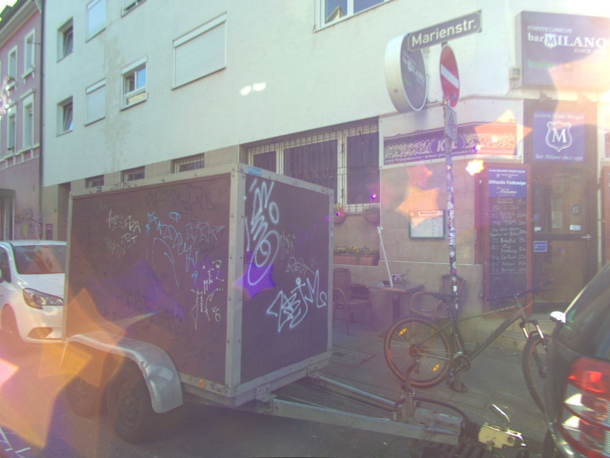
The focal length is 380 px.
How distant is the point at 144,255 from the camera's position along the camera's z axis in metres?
3.02

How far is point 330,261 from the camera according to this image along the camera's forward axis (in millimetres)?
3513

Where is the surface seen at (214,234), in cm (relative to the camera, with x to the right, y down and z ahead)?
(-64, 3, 265)

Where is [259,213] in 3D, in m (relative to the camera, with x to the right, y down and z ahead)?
(-0.33, -0.11, 2.72)

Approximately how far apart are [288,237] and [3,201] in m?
20.6

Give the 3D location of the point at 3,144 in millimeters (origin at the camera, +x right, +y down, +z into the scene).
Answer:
(-14799, -4046, 18175)

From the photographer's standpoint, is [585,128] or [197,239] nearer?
[197,239]

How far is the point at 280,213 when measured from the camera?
290 cm

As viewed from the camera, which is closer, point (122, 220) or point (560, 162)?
point (122, 220)

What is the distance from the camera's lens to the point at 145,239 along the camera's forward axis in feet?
10.2

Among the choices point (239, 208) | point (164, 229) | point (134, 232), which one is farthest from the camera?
point (134, 232)

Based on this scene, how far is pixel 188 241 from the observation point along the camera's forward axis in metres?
2.80

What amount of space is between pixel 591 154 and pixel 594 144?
0.56 ft

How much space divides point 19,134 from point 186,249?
1884 cm

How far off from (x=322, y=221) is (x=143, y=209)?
155cm

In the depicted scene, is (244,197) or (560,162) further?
(560,162)

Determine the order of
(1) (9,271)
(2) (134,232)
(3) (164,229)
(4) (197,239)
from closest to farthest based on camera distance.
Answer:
(4) (197,239)
(3) (164,229)
(2) (134,232)
(1) (9,271)

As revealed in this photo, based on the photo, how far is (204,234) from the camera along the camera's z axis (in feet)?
8.83

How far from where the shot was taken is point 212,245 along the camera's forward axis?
8.72 feet

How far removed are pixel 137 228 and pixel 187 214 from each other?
0.64 meters

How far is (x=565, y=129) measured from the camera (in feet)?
18.0

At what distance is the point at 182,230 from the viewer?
285cm

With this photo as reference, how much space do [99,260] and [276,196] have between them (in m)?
1.90
